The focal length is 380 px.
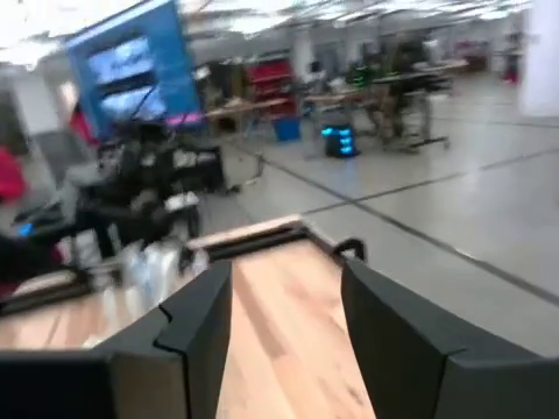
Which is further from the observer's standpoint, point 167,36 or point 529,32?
point 529,32

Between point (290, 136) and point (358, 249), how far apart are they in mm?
5678

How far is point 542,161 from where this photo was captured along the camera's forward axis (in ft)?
13.994

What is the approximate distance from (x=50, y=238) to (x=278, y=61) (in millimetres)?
5289

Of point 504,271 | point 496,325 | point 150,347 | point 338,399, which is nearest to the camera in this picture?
point 150,347

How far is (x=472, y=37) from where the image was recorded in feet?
19.715

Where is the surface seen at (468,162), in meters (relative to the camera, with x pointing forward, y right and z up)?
(4.512, 2.173, 0.544)

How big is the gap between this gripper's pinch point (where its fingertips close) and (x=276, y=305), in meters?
0.605

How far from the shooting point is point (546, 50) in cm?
514.9

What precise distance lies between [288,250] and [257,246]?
79 mm

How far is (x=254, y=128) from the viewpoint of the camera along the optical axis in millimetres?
6385

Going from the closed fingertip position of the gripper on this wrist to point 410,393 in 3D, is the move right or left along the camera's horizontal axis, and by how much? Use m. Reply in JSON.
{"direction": "right", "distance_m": 0.021}

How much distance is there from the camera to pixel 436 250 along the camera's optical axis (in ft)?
8.815

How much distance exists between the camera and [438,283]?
231.6cm

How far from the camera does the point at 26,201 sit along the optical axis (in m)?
1.245

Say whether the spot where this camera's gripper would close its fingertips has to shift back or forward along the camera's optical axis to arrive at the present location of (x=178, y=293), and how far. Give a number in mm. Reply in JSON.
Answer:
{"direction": "back", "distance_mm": 31}

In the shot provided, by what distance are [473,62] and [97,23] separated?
634.8cm

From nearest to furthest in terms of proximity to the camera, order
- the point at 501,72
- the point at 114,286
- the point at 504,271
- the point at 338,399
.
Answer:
the point at 338,399, the point at 114,286, the point at 504,271, the point at 501,72

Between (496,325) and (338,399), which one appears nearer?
(338,399)

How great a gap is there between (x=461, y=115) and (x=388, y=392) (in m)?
7.045

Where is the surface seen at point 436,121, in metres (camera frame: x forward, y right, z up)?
(6.283, 2.515, 1.420)

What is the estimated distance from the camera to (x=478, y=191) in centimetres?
363.6

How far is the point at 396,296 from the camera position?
0.083 metres

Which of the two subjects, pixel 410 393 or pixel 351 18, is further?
pixel 351 18

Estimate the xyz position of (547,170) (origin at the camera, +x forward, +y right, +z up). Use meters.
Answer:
(3.966, 2.681, 0.391)

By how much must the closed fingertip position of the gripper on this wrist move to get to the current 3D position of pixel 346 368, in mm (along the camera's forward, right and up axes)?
(425, 90, -204)

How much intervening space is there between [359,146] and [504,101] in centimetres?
269.7
